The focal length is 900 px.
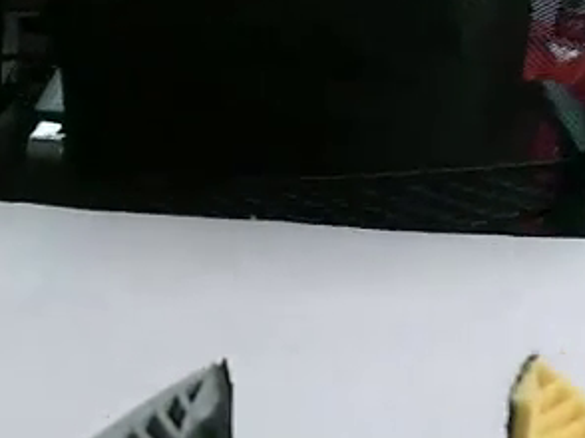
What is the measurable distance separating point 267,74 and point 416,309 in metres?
0.221

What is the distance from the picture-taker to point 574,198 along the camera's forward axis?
698mm

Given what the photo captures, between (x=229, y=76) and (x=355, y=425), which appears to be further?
(x=229, y=76)

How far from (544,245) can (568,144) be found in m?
0.164

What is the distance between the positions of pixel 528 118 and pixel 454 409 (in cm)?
29.3

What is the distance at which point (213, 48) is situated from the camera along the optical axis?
0.597 meters

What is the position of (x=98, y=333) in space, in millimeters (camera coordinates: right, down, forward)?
(-90, 53, 421)

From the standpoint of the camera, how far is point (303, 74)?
24.04 inches

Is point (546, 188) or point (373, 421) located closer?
point (373, 421)

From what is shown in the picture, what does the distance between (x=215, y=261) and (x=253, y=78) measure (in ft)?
0.610

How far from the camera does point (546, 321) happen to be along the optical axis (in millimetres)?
475

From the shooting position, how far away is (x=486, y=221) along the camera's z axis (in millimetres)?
704

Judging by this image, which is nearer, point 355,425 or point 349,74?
point 355,425

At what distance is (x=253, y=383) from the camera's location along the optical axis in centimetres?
41.1

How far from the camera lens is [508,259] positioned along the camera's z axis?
51.2 cm

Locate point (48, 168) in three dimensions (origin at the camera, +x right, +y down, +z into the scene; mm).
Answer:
(-194, -40, 716)

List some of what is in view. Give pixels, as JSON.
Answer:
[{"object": "dark mesh chair", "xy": [400, 36]}]

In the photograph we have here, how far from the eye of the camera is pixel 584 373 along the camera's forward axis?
0.447m
